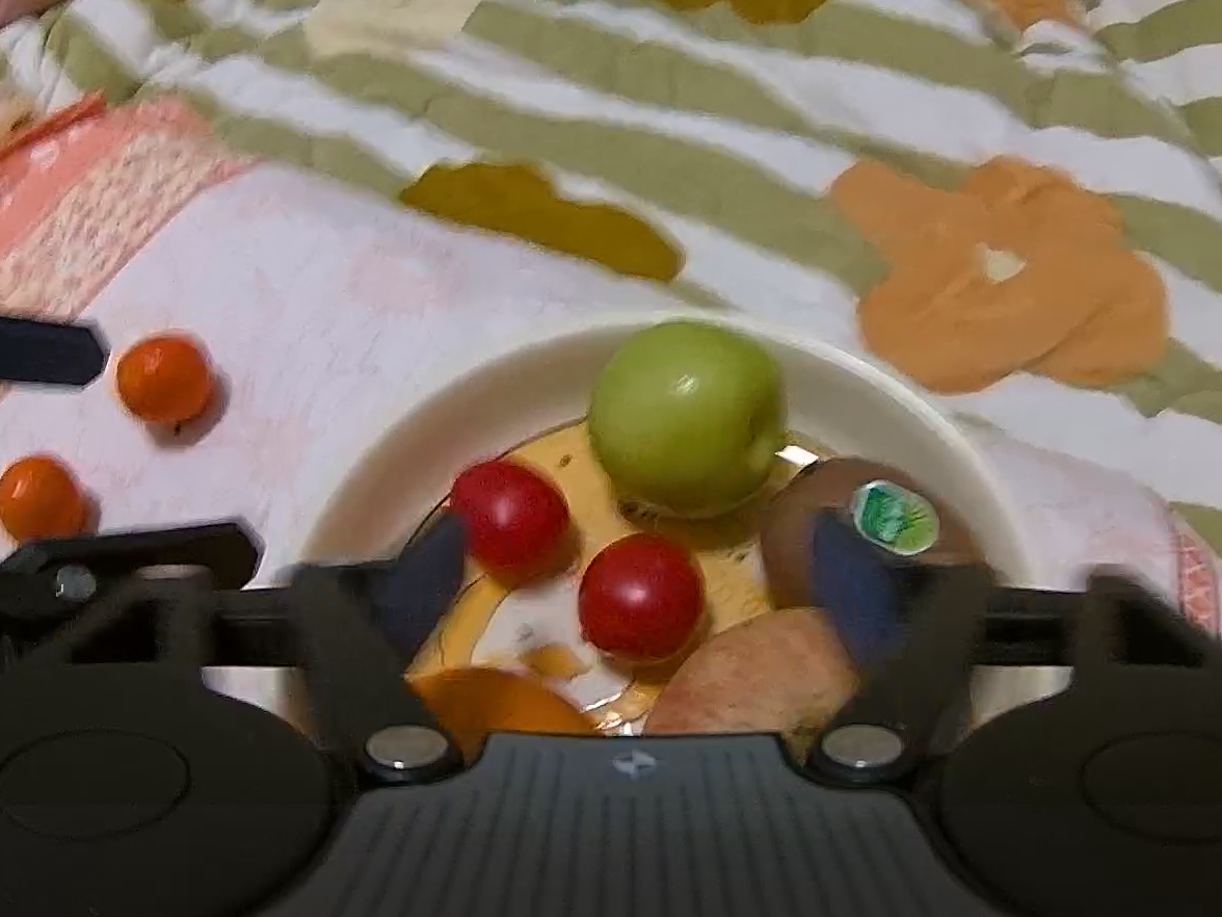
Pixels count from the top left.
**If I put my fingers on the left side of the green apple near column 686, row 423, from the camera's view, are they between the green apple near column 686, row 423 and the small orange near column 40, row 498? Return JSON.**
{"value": "yes"}

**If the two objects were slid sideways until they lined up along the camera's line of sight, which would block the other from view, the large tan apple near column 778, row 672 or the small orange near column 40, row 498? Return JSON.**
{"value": "the large tan apple"}

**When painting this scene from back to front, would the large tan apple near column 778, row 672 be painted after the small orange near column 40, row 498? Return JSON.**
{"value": "yes"}

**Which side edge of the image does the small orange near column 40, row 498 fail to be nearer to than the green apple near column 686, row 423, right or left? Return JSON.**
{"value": "right"}

